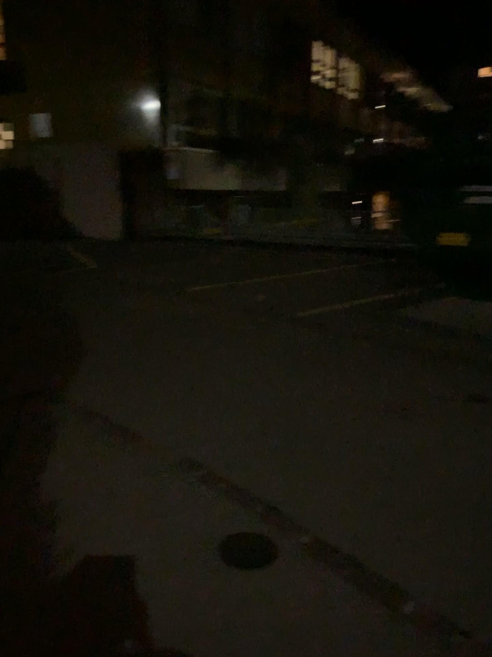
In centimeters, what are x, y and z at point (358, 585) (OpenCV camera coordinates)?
(47, 109, 226)

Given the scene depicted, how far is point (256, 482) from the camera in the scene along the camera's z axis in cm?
305

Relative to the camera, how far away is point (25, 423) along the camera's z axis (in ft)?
12.5

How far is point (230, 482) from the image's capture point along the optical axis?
3043 millimetres

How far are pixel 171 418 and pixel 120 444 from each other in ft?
1.75

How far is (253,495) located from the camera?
2.91 meters

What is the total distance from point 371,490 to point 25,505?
5.96ft

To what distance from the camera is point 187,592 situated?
7.11 feet

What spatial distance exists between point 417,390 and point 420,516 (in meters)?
2.04

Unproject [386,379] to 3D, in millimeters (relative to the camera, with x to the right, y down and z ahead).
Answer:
(1283, 528, 4938)

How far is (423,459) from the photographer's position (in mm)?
3375

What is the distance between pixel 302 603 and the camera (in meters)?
2.13

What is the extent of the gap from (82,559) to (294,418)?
199cm

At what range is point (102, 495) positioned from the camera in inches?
112

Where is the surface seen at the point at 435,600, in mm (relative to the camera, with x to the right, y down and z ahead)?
(763, 1115, 2186)

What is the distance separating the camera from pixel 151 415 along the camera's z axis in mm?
3959

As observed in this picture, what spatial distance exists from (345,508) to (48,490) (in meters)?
1.56
